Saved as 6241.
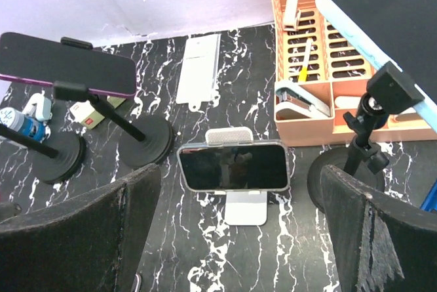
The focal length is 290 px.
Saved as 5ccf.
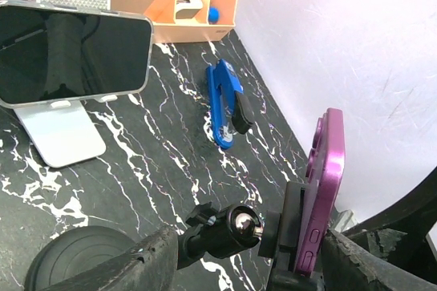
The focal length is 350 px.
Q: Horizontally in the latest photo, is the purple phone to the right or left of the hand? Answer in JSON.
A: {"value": "right"}
